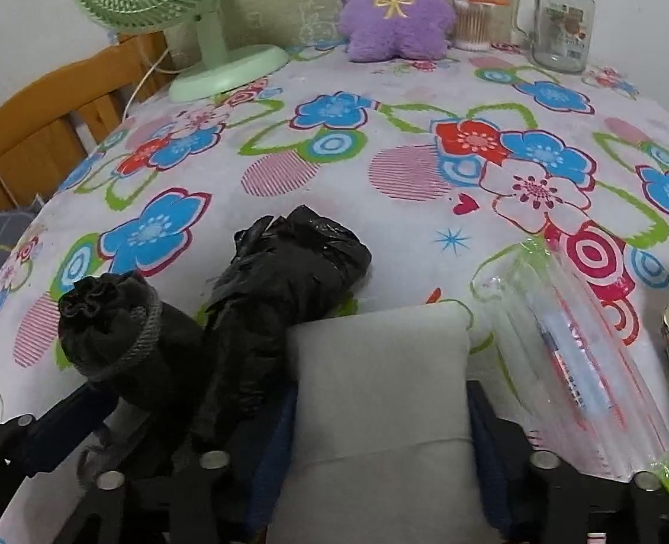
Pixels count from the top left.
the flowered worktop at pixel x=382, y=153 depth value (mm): 232
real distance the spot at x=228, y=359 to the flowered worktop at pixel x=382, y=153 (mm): 176
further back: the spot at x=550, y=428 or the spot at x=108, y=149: spot at x=108, y=149
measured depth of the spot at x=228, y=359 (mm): 104
